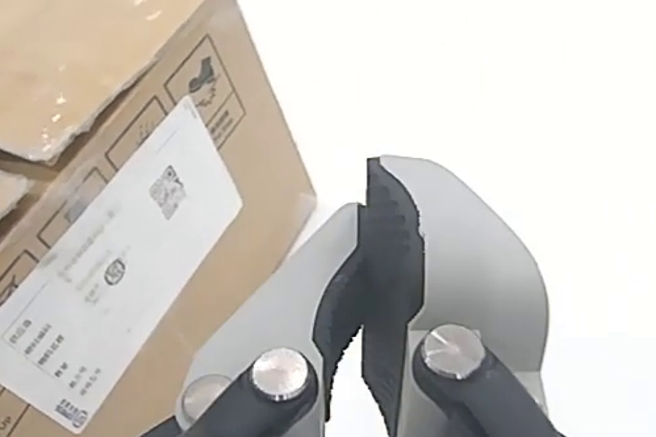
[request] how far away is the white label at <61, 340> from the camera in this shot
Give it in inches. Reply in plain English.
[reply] Around 9.6in.
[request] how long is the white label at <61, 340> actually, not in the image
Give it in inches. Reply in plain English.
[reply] It's about 5.1in long.
